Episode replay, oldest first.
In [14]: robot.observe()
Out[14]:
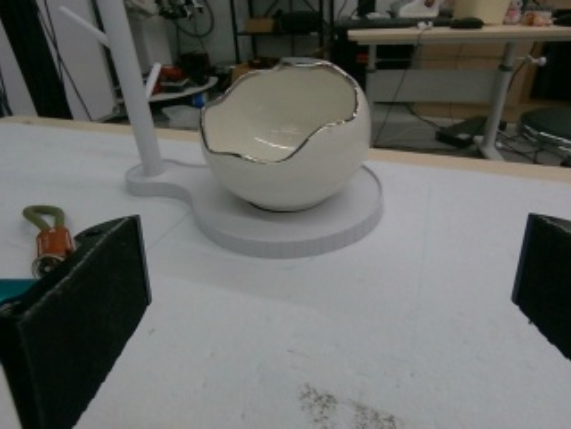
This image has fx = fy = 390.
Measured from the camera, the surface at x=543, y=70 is 81.3 inches away.
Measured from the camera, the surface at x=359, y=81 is 107.1 inches away.
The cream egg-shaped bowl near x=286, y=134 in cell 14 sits 14.1 inches from the camera.
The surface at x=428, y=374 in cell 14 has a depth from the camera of 7.8 inches.
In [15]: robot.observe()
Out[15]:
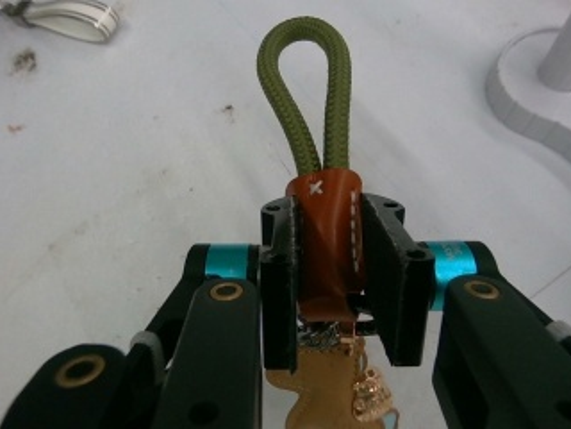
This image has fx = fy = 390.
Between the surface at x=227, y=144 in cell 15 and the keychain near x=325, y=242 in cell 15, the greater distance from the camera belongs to the surface at x=227, y=144 in cell 15.
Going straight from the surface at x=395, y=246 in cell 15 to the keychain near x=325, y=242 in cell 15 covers 0.9 inches.
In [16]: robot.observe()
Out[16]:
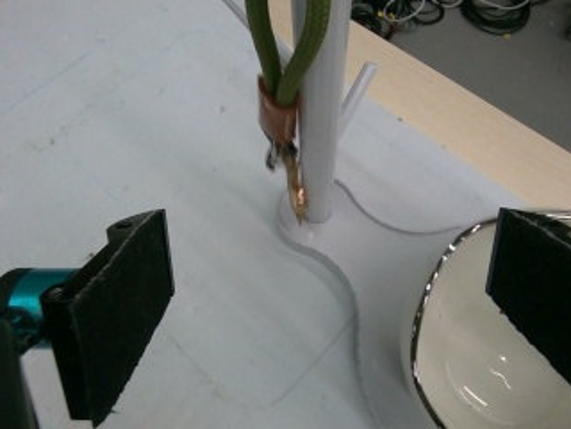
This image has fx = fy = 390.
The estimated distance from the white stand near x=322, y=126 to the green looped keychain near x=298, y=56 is 1.8 inches.
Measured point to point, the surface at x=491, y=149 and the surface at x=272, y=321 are 9.0 inches apart.
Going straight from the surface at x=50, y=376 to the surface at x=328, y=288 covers 7.5 inches.
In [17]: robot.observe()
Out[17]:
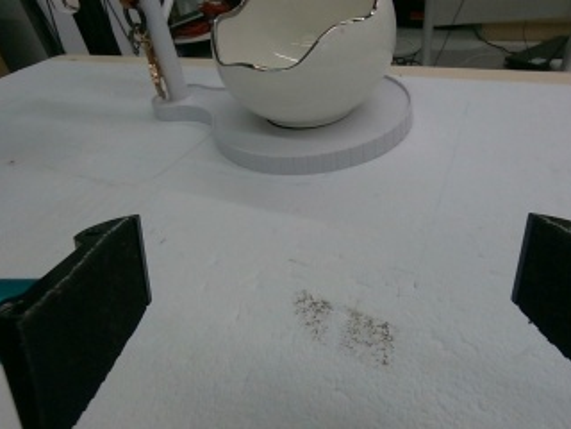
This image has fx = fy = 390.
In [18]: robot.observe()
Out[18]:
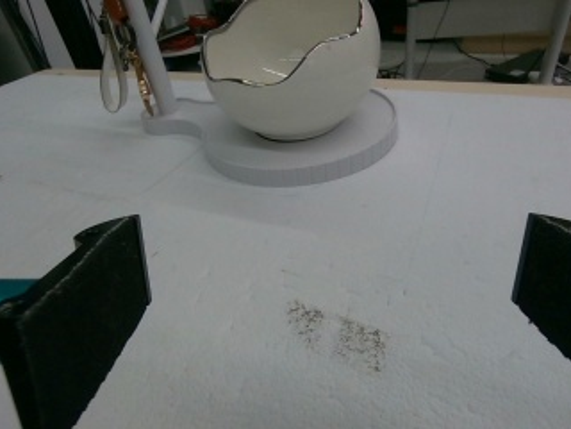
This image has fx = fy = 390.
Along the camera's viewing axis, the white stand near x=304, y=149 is 11.5 inches out.
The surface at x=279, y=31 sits 13.1 inches from the camera.
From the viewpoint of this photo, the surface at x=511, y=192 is 9.6 inches away.
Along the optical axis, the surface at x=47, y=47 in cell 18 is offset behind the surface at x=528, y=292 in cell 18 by 44.5 inches.
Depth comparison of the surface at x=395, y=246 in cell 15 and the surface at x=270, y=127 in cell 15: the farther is the surface at x=270, y=127 in cell 15.
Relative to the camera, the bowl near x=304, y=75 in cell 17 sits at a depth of 9.6 inches.
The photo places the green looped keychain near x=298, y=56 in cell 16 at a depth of 5.5 inches.
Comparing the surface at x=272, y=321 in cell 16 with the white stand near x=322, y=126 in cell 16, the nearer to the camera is the white stand near x=322, y=126 in cell 16.
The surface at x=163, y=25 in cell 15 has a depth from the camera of 9.9 inches.
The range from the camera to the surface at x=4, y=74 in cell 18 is 77.5 inches.
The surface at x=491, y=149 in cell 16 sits 12.6 inches from the camera.
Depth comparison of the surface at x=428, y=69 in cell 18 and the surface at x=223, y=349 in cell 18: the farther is the surface at x=428, y=69 in cell 18.
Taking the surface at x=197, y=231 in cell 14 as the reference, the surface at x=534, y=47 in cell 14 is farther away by 61.6 inches.
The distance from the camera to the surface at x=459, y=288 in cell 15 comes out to 2.7 inches.
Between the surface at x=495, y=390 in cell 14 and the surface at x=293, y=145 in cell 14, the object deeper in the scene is the surface at x=293, y=145 in cell 14.
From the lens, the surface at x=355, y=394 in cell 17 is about 6.0 inches away.
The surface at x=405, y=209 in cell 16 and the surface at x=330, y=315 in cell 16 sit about 3.7 inches from each other.
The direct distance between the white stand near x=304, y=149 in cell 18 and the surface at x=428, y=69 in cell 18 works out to 85.1 inches.
